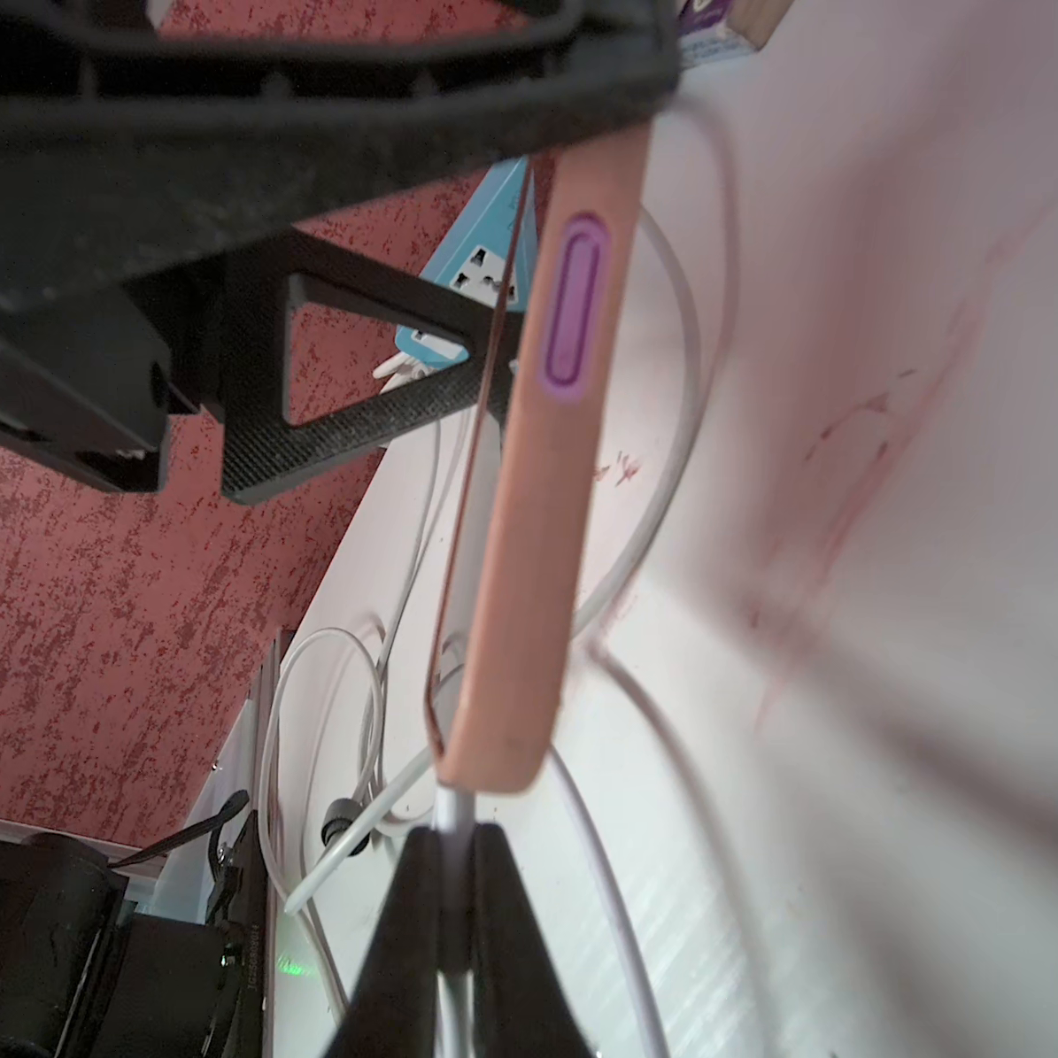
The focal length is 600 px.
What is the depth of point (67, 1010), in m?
0.255
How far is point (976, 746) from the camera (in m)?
0.093
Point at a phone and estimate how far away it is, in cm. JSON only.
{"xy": [508, 599], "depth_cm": 6.4}
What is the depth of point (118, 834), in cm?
65.0
